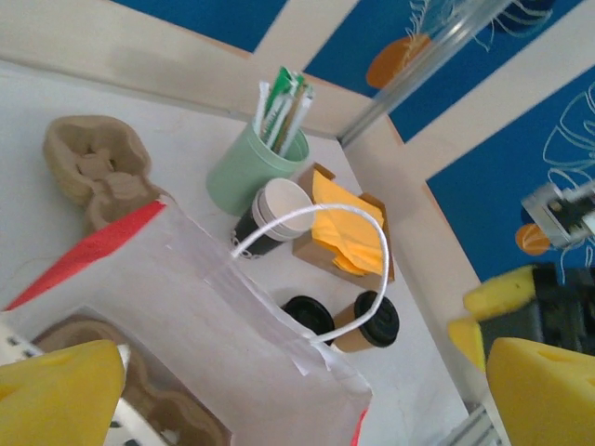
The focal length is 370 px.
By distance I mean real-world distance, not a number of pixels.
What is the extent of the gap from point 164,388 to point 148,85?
52.4 cm

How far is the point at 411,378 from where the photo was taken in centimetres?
68.6

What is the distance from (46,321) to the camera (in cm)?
33.9

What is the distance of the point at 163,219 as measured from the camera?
0.820 feet

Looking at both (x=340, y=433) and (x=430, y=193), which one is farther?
(x=430, y=193)

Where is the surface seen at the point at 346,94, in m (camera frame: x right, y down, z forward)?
(0.118, -0.312, 0.889)

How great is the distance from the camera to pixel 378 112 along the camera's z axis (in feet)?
3.147

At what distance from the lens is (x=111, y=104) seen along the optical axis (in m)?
0.585

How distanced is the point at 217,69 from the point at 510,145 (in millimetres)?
608

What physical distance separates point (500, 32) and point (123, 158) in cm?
77.7

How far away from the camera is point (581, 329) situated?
211 mm

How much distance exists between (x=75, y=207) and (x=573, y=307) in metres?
0.518

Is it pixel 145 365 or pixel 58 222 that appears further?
pixel 58 222

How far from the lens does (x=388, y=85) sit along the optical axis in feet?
2.991

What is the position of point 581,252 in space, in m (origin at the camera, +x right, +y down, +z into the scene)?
(0.515, 0.054, 0.658)

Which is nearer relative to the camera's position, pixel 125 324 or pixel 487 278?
pixel 125 324

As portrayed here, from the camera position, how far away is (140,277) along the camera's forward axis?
1.018 ft

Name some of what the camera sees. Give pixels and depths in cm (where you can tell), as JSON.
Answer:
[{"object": "takeout coffee", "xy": [270, 214]}, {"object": "napkin box", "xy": [311, 249], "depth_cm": 64.7}]
